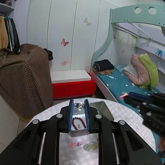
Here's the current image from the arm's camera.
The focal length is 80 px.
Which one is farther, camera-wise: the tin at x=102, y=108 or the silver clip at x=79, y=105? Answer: the tin
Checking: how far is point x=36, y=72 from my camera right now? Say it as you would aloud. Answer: twenty-one inches
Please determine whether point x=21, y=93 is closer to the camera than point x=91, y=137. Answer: nope
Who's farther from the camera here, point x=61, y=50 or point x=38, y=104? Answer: point x=61, y=50
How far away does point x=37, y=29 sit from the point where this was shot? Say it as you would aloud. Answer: thirty-two inches
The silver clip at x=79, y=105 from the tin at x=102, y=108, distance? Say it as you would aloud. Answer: eight inches
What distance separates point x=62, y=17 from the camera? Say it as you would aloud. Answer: thirty-three inches
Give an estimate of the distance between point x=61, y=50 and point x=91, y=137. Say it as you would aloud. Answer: forty-seven inches
